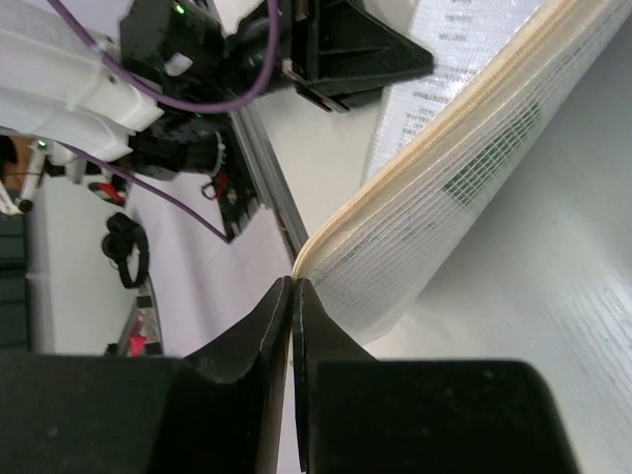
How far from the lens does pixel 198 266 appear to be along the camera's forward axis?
0.658 metres

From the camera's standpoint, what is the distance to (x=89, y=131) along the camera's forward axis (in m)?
0.375

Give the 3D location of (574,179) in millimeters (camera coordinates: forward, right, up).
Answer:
(216, 138, 30)

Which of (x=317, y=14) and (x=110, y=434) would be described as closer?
(x=110, y=434)

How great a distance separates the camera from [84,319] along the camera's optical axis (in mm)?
2141

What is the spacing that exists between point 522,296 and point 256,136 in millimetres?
364

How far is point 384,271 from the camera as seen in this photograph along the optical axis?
0.557 ft

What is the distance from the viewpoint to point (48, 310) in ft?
6.820

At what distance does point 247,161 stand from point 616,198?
39.4 cm

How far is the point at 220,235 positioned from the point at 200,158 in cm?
11.5

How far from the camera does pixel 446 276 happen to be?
28.1cm

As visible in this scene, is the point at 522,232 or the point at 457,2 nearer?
the point at 522,232

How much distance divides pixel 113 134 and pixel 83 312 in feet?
6.959

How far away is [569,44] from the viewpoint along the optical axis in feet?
0.500

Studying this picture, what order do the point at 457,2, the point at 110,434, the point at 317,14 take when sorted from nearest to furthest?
the point at 110,434
the point at 457,2
the point at 317,14

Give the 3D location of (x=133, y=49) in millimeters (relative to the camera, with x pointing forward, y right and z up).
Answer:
(297, -135, 138)

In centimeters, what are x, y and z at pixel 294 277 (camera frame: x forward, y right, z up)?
(14.9, -0.8, -1.5)

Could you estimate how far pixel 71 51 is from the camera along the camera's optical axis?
11.69 inches

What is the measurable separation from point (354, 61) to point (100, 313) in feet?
7.623

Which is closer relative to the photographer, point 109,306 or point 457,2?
point 457,2

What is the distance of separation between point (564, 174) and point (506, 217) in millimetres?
39

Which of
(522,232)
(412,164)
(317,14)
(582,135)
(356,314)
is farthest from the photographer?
(317,14)

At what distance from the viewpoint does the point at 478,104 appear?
146 mm
